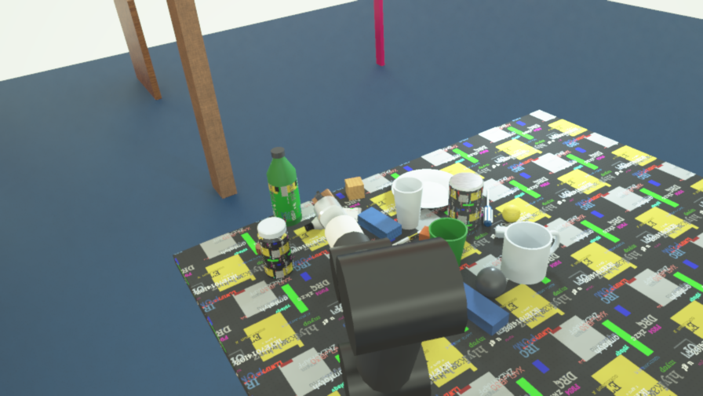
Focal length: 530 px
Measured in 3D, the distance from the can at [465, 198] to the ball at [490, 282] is 220 mm.
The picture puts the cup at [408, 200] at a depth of 1137 mm.
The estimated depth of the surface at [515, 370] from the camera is 863 mm.
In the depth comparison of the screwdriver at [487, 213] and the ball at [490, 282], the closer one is the ball.
